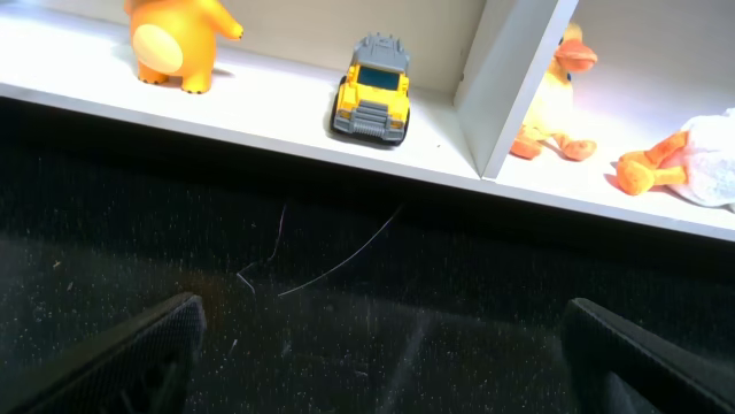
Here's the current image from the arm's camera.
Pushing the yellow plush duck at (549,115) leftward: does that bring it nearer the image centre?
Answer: yes
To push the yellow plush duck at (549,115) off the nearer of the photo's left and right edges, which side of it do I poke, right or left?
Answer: left
